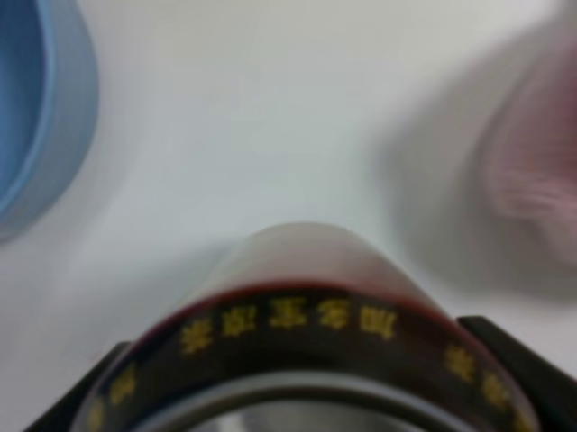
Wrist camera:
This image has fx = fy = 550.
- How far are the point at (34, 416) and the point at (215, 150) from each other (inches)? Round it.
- 5 in
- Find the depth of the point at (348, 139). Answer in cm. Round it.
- 19 cm
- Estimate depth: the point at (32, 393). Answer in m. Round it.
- 0.20 m
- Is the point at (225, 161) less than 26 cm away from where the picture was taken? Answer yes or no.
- yes
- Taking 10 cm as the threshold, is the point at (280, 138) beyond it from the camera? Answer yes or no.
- yes
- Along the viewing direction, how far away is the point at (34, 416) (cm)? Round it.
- 20 cm
